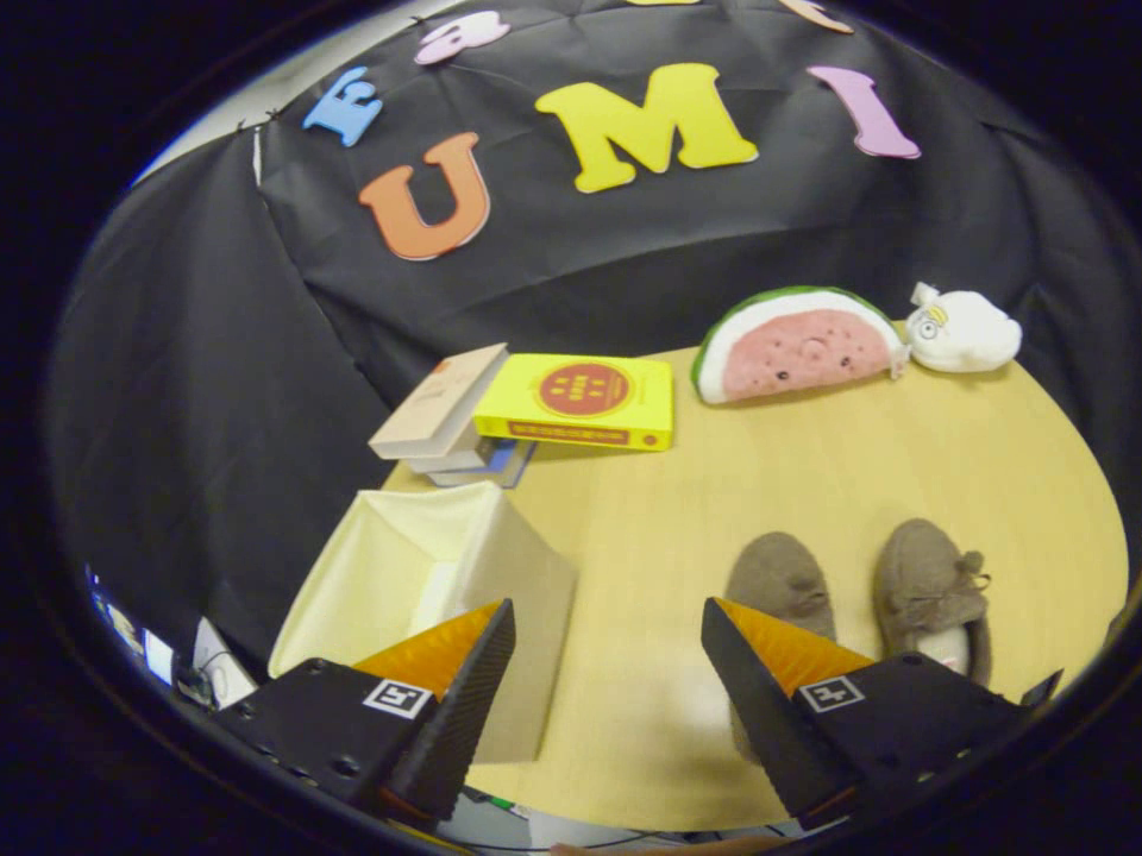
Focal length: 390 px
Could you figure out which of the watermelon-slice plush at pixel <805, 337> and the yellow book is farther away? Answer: The yellow book
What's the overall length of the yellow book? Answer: Approx. 0.267 m
